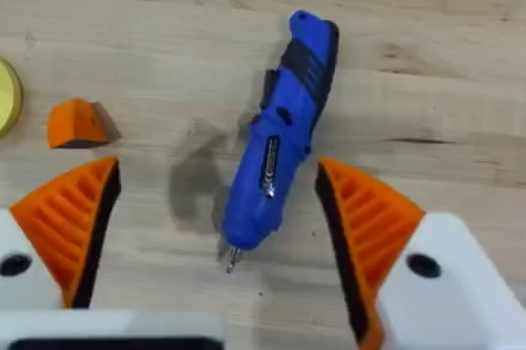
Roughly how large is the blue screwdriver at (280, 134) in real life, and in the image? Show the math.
Real size ≈ 20.2 cm
Edge pixels: (245, 251), (317, 17)
Apparent size = √((317 − 245)² + (251 − 17)²) = 245 px
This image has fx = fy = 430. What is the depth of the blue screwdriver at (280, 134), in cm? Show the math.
Distance from the camera = focal length × real size / apparent size = 430 × 20.2 / 245 = 35.5 cm
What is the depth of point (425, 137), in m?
0.389
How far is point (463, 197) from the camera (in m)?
0.387
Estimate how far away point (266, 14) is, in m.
0.395
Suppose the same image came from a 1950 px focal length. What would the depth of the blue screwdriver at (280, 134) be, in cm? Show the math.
Distance from the camera = focal length × real size / apparent size = 1950 × 20.2 / 245 = 160.8 cm
